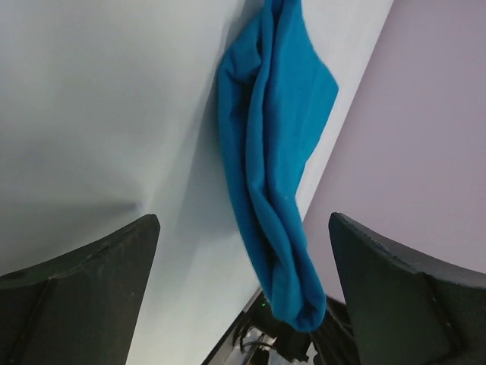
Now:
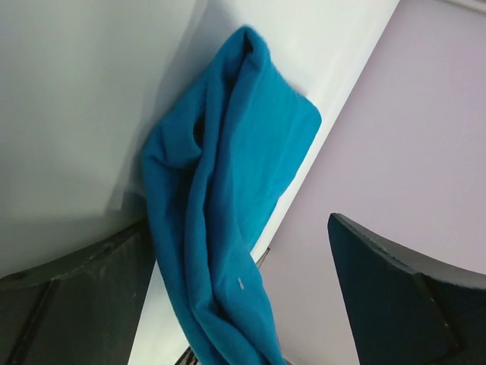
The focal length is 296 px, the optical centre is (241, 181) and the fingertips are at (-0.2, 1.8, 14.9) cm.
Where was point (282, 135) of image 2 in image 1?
[309, 84]
